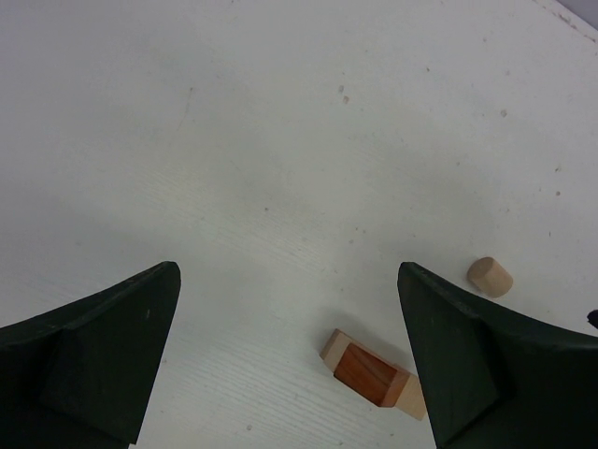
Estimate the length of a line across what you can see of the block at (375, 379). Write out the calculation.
True span: about 3.2 cm
Endpoints: (364, 398), (386, 361)
Span in the image = sqrt((386 - 364)^2 + (398 - 361)^2) = 43 px
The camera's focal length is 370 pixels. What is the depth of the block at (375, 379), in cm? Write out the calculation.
Distance from the camera = focal length * true span / span in the image = 370 * 3.2 / 43 = 27.5 cm
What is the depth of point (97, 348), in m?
0.09
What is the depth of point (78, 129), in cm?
30.0
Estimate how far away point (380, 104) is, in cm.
36.3
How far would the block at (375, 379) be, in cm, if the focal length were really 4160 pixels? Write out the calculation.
Distance from the camera = focal length * true span / span in the image = 4160 * 3.2 / 43 = 309.6 cm
